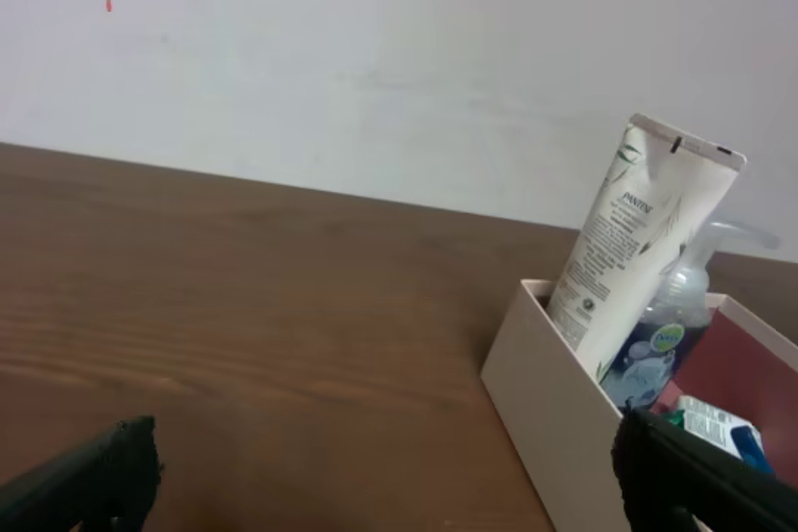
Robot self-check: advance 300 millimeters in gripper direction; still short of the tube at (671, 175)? no
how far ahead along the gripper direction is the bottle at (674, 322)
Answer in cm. 19.4 centimeters
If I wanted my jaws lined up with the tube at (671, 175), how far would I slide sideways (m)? right 0.152 meters
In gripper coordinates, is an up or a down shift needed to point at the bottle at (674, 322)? down
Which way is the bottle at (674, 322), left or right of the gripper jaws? right
